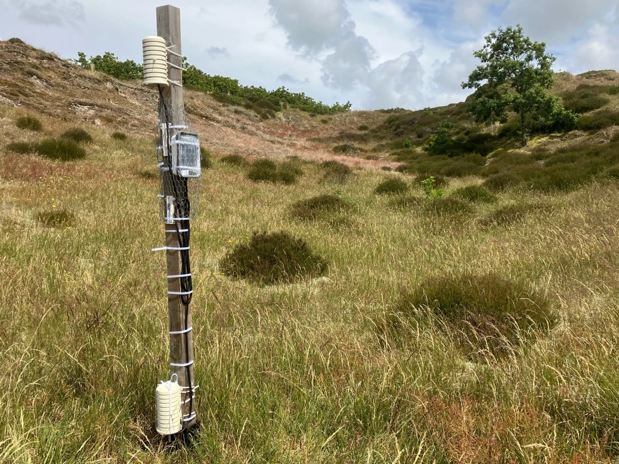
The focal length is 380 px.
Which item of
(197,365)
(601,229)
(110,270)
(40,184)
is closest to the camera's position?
(197,365)

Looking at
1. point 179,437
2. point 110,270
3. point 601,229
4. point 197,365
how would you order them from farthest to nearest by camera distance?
point 601,229, point 110,270, point 197,365, point 179,437

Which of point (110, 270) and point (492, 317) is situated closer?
point (492, 317)

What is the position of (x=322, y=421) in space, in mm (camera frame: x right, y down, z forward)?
(67, 934, 1928)

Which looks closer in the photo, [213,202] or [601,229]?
[601,229]

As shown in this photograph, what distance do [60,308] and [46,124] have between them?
1613 centimetres

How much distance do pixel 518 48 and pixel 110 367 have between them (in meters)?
24.6

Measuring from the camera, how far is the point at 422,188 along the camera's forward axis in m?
11.9

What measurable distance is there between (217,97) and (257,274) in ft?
112

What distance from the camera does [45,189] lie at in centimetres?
851

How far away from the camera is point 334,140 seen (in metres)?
36.5

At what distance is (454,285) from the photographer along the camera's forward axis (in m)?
3.58

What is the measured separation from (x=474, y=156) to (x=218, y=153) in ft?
43.0

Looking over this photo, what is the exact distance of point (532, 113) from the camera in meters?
20.2

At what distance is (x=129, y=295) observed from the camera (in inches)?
143

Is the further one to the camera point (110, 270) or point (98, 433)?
point (110, 270)

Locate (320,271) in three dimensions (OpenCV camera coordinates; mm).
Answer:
(146, 525, 5211)

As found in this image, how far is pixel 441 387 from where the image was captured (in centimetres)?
228

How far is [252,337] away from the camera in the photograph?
2.90m

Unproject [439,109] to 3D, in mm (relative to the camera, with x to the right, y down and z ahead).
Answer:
(14226, -13424, 41588)

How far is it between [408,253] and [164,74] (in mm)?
4731

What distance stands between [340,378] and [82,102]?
77.0 feet

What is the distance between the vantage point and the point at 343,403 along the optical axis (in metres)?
2.06
